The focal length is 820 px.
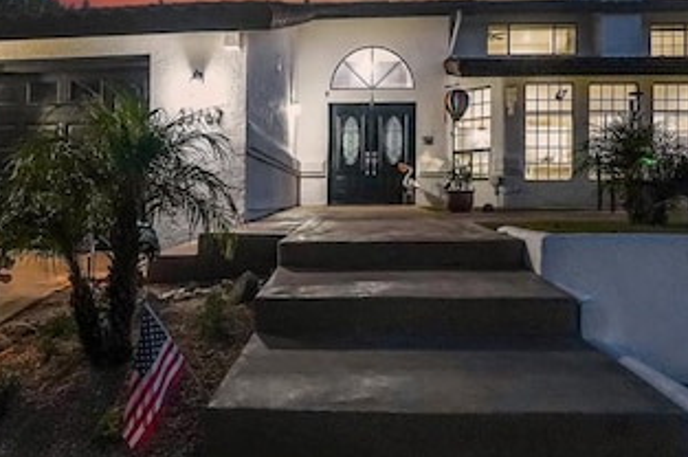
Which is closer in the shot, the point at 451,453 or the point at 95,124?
the point at 451,453

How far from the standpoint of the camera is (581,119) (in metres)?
15.9

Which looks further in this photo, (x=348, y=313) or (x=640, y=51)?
(x=640, y=51)

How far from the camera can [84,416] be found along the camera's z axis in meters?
5.31

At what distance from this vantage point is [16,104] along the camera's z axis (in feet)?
40.2

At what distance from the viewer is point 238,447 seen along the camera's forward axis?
3922mm

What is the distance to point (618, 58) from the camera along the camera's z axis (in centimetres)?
1528

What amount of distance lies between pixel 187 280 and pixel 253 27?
166 inches

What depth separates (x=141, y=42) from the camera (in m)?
11.5

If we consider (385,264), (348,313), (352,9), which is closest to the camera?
(348,313)

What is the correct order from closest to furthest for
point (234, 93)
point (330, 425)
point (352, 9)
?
point (330, 425), point (234, 93), point (352, 9)

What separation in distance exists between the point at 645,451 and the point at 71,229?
3.82 meters

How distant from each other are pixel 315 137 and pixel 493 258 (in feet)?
31.0

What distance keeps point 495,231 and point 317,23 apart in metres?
9.16

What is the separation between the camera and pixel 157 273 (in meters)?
8.19

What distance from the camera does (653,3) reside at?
16.9m

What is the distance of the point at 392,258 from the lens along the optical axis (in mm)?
7001

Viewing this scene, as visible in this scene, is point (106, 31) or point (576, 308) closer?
point (576, 308)

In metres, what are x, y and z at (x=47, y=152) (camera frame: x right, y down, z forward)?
(-2.10, -0.53, 5.56)

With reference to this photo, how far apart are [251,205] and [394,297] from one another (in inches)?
236

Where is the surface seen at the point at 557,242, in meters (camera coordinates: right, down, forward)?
(1.73, 0.10, 7.13)

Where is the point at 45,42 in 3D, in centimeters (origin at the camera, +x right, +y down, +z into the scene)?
(-455, -283, 1189)

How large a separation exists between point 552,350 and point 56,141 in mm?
3586
